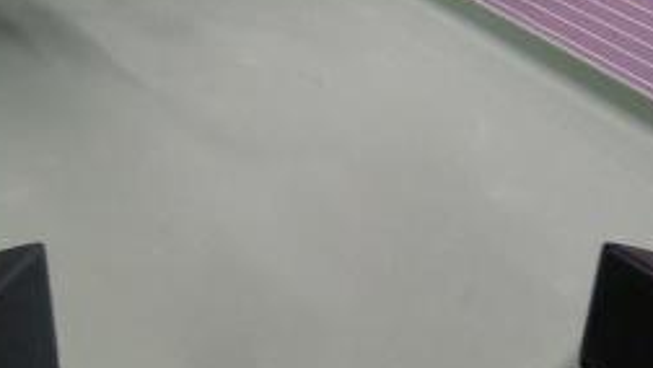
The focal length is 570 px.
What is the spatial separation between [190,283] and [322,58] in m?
0.138

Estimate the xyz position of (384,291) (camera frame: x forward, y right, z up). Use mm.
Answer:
(209, 21, -40)

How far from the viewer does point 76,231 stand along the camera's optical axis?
221 millimetres

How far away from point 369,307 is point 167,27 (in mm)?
193

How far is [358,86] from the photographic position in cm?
27.7

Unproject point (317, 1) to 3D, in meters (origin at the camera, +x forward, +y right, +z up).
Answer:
(0.319, -0.006, 0.099)

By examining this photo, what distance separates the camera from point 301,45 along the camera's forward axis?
0.296m

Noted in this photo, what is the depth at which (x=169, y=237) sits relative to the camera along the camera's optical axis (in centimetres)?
22.1

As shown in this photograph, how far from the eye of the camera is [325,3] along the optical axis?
0.318m

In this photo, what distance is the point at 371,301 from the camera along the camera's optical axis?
20.6 centimetres

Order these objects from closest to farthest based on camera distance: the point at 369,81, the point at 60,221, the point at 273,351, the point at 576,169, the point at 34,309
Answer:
the point at 34,309
the point at 273,351
the point at 60,221
the point at 576,169
the point at 369,81

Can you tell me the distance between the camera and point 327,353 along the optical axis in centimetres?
19.3

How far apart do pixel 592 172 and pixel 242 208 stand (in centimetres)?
14.5

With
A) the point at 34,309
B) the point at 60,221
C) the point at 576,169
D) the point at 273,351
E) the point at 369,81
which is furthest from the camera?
the point at 369,81

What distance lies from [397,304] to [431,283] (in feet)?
0.051

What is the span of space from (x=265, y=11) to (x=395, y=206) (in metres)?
0.144

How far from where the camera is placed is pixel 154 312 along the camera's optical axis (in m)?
0.200

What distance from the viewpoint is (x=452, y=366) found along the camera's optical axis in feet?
0.629

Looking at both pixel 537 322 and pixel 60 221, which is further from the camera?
pixel 60 221

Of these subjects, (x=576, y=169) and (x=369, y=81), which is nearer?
(x=576, y=169)

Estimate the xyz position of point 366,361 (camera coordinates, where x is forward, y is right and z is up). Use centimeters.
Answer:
(19.2, 1.4, -6.1)

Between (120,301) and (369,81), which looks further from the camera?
(369,81)

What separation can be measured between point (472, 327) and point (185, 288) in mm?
105
